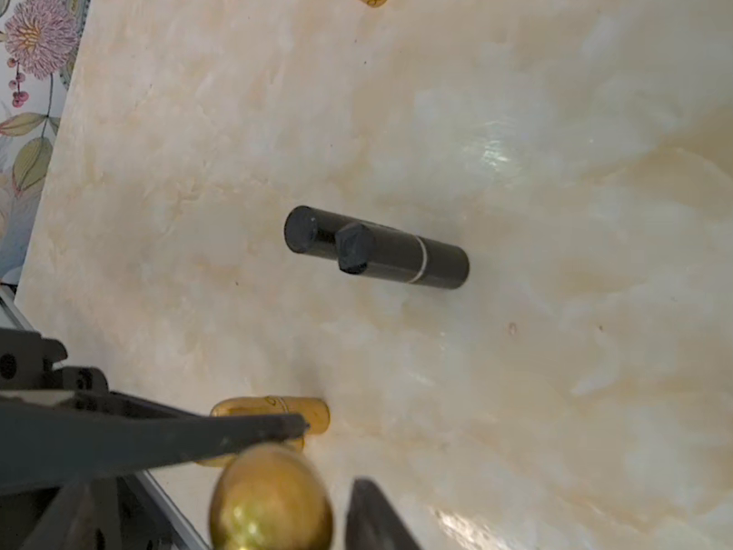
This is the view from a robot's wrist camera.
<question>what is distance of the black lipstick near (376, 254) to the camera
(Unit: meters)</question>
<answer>Somewhere near 0.254 meters.</answer>
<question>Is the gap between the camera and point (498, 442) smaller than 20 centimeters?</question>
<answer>No</answer>
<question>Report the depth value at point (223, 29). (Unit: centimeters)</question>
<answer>It's roughly 43.7 centimeters from the lens.</answer>
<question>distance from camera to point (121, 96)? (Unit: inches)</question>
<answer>Depth: 20.7 inches.</answer>
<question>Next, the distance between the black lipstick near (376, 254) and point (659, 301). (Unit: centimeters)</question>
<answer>10.3 centimeters</answer>
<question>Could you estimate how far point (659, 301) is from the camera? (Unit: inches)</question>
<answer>Maybe 10.3 inches.</answer>
